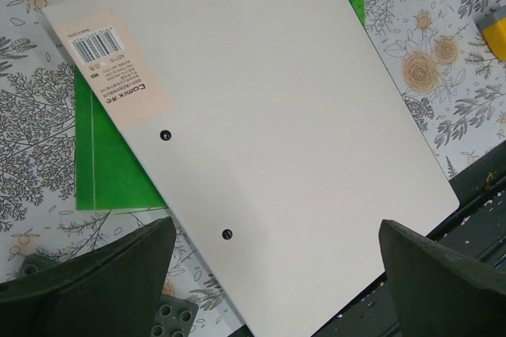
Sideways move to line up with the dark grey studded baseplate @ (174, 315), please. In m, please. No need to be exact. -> 0.08 metres left.
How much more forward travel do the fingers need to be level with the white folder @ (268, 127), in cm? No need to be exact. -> 14 centimetres.
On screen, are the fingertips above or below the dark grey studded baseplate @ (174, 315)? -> Above.
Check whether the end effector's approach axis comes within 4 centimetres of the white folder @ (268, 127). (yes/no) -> No.
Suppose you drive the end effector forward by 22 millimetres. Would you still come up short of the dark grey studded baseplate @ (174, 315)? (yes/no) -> No.
